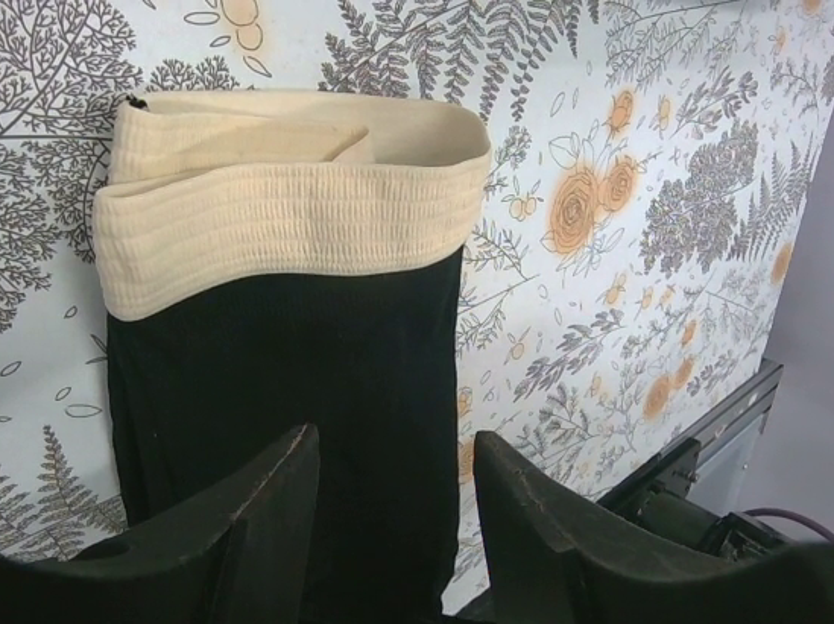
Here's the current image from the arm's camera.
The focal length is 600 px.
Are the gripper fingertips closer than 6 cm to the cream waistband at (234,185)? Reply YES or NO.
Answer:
NO
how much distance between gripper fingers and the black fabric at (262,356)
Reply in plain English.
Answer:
7.1 cm from the fingertips.
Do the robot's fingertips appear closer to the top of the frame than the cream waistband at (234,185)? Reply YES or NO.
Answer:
NO.
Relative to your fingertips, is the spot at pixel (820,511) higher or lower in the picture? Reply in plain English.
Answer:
In the picture, the spot at pixel (820,511) appears lower than the fingertips.
